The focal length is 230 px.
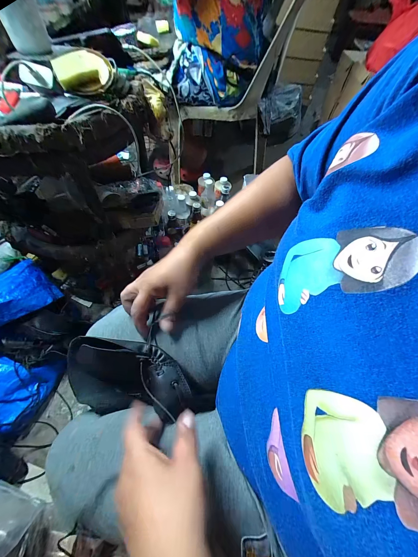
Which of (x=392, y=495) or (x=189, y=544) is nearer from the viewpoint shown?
(x=392, y=495)

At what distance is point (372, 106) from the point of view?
17.8cm

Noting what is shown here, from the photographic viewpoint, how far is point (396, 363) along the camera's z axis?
4.30 inches

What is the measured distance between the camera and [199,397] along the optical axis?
0.313 metres

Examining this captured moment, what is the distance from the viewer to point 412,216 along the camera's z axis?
131 mm

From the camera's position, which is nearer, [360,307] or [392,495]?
[392,495]

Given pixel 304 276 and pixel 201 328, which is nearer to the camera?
pixel 304 276

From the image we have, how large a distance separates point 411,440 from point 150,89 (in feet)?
2.048

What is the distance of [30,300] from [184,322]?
534 millimetres

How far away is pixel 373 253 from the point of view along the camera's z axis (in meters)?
0.134

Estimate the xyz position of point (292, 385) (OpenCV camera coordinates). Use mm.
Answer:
(53, 68, 146)

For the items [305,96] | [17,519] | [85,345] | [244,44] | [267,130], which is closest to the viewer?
[85,345]

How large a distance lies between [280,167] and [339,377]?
276mm

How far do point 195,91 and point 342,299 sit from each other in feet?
2.935

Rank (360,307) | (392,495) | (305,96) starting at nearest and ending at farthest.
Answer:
(392,495), (360,307), (305,96)

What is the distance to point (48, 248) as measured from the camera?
0.562m

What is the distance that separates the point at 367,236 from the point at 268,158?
1.489 meters

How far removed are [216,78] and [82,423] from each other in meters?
0.946

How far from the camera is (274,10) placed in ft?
2.759

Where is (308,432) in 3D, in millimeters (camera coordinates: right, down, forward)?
(56, 87, 128)

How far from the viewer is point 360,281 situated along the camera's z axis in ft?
0.433

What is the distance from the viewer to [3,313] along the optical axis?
586mm

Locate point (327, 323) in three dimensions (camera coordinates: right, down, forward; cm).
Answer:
(6.9, 2.6, 13.2)
